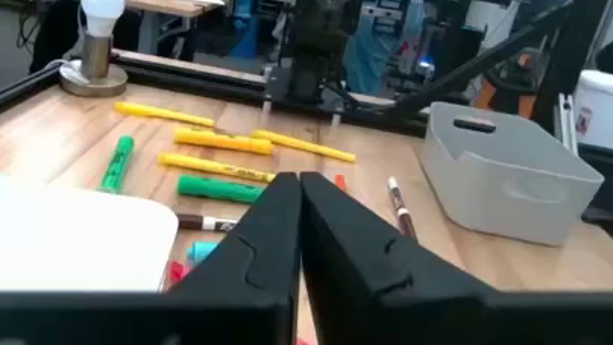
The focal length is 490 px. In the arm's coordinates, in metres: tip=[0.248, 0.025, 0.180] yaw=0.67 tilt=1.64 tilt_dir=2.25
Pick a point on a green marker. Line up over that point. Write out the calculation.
Green marker: at (211, 189)
Spot straight below the gripper: below the image
Error right in the image ≈ -0.028 m
Error up in the image ≈ 0.348 m
Image right, in the arm's axes = (cos(yaw), sin(yaw)) = (cos(0.67), sin(0.67)) = (0.784, 0.621)
Image up, in the arm's axes = (-sin(yaw), cos(yaw)) = (-0.621, 0.784)
Move = error right * image right + error up * image up = -0.028 * (0.784, 0.621) + 0.348 * (-0.621, 0.784) = (-0.238, 0.255) m
Goal = tip + move = (0.248, 0.025) + (-0.238, 0.255) = (0.010, 0.280) m
Distance to move = sqrt((-0.238)^2 + 0.255^2) = 0.349 m
Lined up before moving (within 0.02 m)? 0.349 >= 0.02, so no
